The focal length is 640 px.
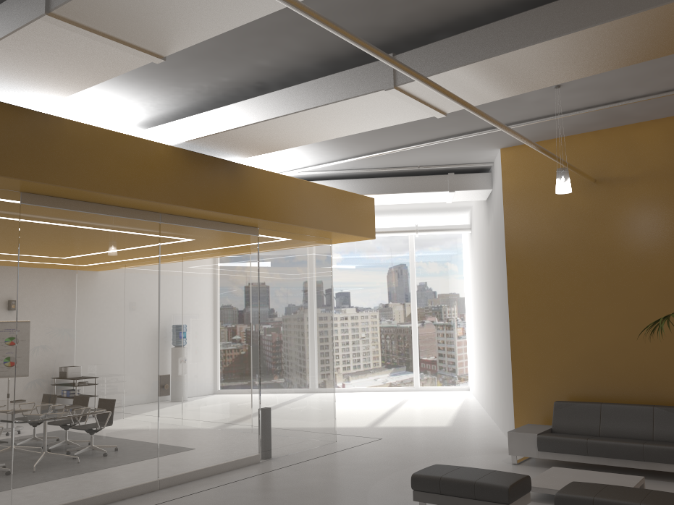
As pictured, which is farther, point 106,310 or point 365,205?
point 365,205

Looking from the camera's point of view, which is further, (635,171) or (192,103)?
(635,171)

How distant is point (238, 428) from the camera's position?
340 inches

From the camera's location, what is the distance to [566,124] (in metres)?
8.67

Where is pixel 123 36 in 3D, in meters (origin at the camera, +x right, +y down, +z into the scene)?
(-1.63, -1.65, 4.95)

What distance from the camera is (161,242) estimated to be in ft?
25.8

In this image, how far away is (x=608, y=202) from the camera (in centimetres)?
883

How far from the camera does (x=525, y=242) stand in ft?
31.1

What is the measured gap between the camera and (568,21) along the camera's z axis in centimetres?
492

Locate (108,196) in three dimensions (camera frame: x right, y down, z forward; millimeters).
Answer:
(-2418, -595, 6851)

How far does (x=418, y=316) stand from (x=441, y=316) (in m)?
0.61

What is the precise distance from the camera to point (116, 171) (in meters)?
6.86

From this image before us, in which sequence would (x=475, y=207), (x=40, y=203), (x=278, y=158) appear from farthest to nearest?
(x=475, y=207), (x=278, y=158), (x=40, y=203)

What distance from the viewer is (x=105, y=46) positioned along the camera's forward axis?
5.12 m

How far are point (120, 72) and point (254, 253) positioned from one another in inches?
155

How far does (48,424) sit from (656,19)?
6.59 meters

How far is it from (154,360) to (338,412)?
6.75 m

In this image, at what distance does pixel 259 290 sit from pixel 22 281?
3.39 m

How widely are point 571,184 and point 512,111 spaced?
174 centimetres

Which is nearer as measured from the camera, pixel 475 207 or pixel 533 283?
pixel 533 283

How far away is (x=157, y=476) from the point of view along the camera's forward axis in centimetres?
754

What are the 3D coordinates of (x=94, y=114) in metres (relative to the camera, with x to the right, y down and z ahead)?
(-2.97, -1.69, 7.91)

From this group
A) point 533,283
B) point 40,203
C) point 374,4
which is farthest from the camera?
point 533,283
